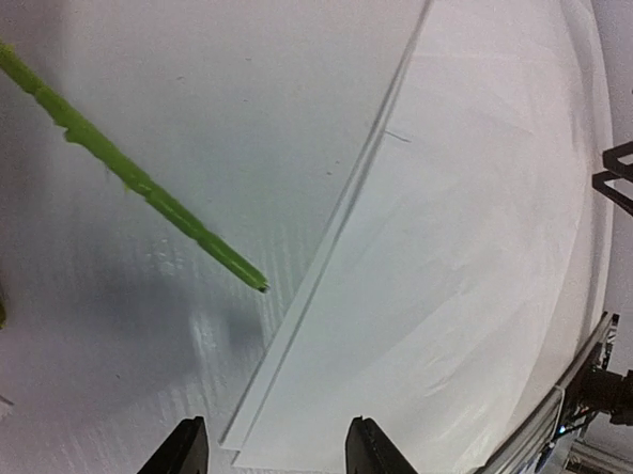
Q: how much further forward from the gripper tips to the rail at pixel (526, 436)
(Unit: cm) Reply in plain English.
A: Along the gripper's pointing direction, the rail at pixel (526, 436) lies ahead of the fingertips by 11.9 cm.
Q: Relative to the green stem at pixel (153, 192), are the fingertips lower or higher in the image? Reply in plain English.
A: The fingertips are lower in the image.
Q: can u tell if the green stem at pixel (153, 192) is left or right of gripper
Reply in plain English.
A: Horizontally, the green stem at pixel (153, 192) is offset from the gripper to the left.
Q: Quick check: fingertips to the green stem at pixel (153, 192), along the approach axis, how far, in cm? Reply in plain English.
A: In the gripper's forward direction, the gap from the tips to the green stem at pixel (153, 192) measures 3.6 cm.
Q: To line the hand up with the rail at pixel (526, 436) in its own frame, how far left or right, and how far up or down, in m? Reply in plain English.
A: The in-plane displacement from the gripper axis to the rail at pixel (526, 436) amounts to 0.263 m right and 0.222 m down.
